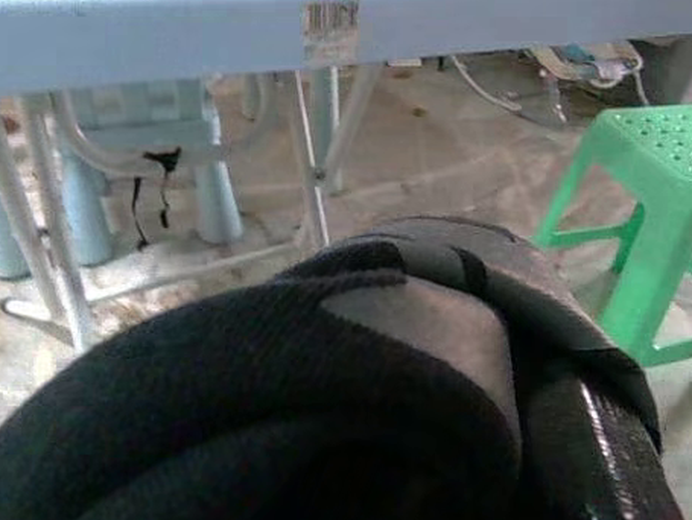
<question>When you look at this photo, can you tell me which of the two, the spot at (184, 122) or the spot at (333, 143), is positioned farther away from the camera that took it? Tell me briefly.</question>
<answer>The spot at (184, 122) is more distant.</answer>
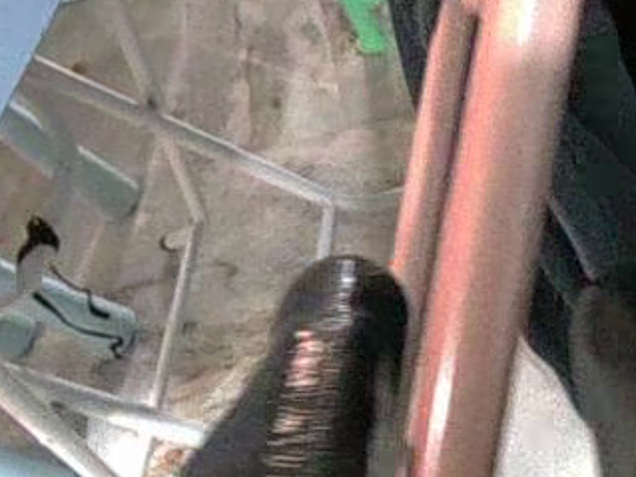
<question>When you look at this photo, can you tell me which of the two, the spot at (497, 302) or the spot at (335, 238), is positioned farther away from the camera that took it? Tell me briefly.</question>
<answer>The spot at (335, 238) is more distant.</answer>
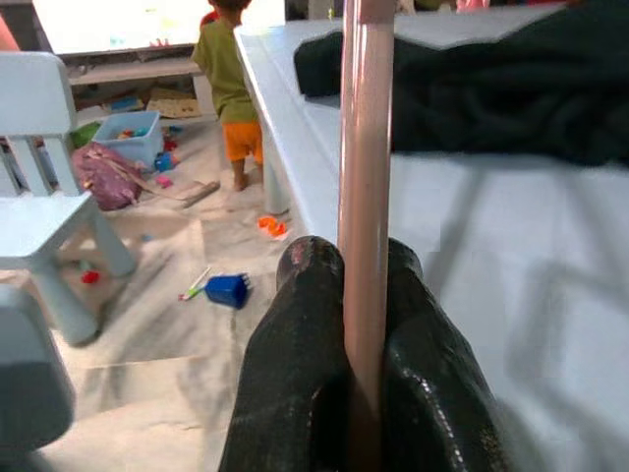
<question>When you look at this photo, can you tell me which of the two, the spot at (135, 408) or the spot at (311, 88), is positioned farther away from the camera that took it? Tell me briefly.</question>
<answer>The spot at (135, 408) is more distant.</answer>
